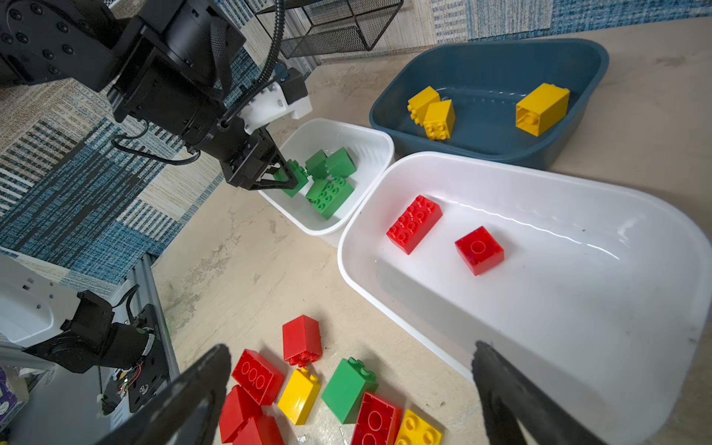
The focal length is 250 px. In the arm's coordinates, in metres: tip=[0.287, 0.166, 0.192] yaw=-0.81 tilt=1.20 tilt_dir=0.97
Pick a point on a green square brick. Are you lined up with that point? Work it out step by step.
Green square brick: at (352, 381)
Going straight down, the gripper lands at: (445, 401)
Offset right in the image ≈ -0.075 m
Offset up in the image ≈ 0.017 m
Image right, in the arm's axes = (cos(yaw), sin(yaw)) = (cos(-0.81), sin(-0.81)) = (0.689, -0.724)
Image up, in the arm's axes = (-sin(yaw), cos(yaw)) = (0.724, 0.689)
Move = offset right · image right + offset up · image up = -0.075 · (0.689, -0.724) + 0.017 · (0.724, 0.689) = (-0.039, 0.066) m
Target = tip + move = (0.287, 0.166) + (-0.039, 0.066) = (0.248, 0.232) m
Distance to move = √((-0.039)² + 0.066²) = 0.077 m
Lined up (within 0.02 m)? 0.077 ≥ 0.02, so no
